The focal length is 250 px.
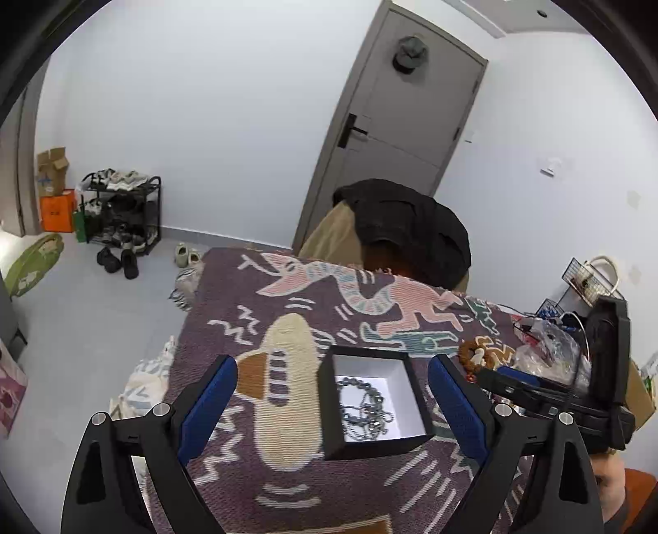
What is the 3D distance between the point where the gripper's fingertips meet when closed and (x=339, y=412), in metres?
0.114

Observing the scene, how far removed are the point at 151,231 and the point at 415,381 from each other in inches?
71.36

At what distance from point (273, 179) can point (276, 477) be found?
1.605m

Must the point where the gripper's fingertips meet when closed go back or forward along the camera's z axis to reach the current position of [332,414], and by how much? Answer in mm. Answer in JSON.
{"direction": "forward", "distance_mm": 94}

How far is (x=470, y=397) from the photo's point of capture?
3.10 inches

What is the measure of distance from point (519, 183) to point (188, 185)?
198.1 centimetres

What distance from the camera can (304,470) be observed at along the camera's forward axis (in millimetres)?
200

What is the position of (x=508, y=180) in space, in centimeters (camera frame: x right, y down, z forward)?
(96.6, -57.6, 104.0)

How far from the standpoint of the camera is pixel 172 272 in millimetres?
1362

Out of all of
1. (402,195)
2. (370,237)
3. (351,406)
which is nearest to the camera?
(351,406)

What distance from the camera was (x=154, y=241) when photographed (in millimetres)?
1449

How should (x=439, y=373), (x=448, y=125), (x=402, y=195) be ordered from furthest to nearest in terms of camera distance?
(x=448, y=125) → (x=402, y=195) → (x=439, y=373)

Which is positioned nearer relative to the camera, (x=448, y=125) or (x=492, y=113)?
(x=492, y=113)

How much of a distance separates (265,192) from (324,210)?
425 millimetres

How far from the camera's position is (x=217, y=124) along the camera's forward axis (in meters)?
1.193

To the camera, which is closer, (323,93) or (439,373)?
(439,373)

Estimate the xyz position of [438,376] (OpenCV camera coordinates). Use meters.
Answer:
(0.049, 0.041, 0.104)

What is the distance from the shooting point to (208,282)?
13.93 inches

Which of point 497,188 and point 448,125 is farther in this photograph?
point 448,125

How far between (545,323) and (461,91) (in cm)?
167.2

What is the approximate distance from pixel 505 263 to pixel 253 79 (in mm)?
1731

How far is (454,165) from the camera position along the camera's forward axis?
4.869 ft

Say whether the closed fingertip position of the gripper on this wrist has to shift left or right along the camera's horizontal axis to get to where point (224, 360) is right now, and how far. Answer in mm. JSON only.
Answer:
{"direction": "left", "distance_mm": 48}

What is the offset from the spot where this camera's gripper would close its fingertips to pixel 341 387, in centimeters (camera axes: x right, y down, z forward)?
(1.3, 9.1, 16.5)

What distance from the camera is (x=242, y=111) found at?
3.873ft

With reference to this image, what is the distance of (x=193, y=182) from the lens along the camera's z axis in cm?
138.9

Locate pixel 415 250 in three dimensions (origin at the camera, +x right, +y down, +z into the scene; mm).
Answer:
(259, -109, 742)
